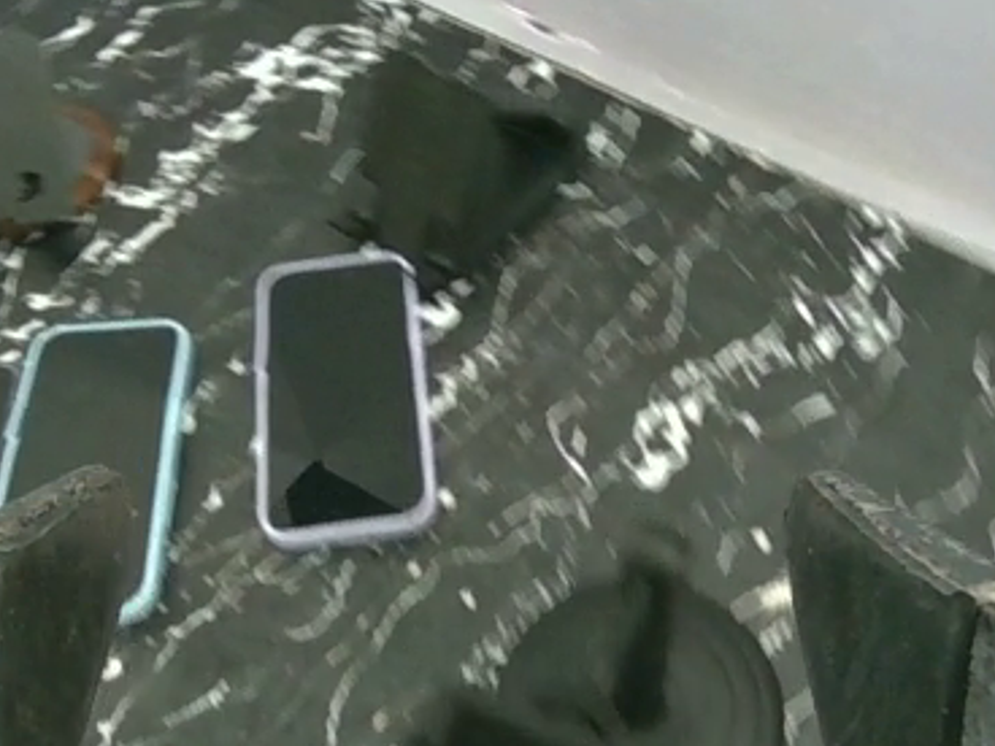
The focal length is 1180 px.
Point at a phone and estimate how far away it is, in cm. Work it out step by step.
Pixel: (347, 479)
Edges: (259, 407), (426, 391)
Size in pixels = √((426 − 259)² + (407 − 391)²) = 168 px
Actual size ≈ 7.6 cm
Depth = focal length × actual size ÷ size in pixels = 1180 × 7.6 ÷ 168 = 53.4 cm
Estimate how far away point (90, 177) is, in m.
0.63
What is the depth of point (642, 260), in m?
0.59
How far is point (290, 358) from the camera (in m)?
0.55
